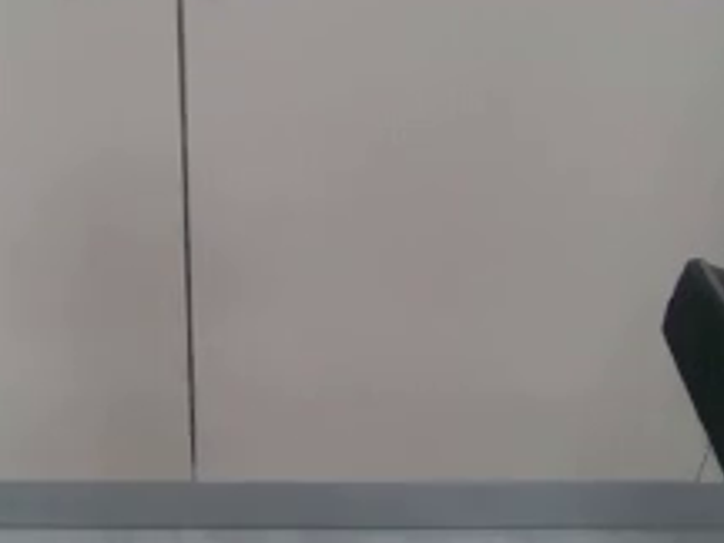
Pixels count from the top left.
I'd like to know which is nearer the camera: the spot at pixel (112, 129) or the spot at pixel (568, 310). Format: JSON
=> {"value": "spot at pixel (112, 129)"}
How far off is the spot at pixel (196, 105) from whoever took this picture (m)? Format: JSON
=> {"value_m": 0.718}
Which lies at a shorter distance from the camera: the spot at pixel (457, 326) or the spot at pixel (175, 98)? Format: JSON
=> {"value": "spot at pixel (175, 98)"}
